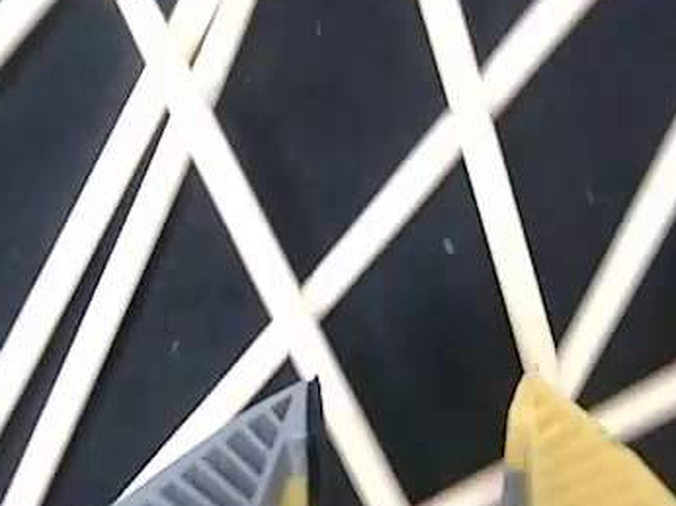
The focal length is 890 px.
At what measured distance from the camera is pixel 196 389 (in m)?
0.149

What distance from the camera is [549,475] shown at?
0.109 metres

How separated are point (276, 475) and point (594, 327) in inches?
2.50

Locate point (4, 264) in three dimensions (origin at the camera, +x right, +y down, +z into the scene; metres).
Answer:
(-0.054, 0.002, 0.145)

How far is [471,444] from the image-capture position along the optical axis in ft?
0.495

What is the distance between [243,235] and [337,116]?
2.4 cm

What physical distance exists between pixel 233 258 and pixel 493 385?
0.048 meters

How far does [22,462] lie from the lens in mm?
151

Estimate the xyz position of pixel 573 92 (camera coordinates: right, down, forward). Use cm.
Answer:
(3.7, -2.5, 14.0)

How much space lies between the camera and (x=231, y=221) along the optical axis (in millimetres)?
144

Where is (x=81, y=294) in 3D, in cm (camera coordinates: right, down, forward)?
(-4.2, 0.7, 14.6)

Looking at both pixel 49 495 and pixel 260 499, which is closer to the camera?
pixel 260 499

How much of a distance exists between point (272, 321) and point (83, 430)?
37 mm

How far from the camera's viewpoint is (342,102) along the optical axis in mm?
140

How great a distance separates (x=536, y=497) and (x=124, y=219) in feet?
0.256

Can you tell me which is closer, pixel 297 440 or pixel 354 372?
pixel 297 440

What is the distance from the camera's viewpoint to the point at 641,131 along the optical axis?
0.141 meters

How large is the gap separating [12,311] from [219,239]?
0.118 ft

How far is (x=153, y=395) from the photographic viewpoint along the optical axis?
0.149 meters

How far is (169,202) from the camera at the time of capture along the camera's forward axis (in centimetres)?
14.4
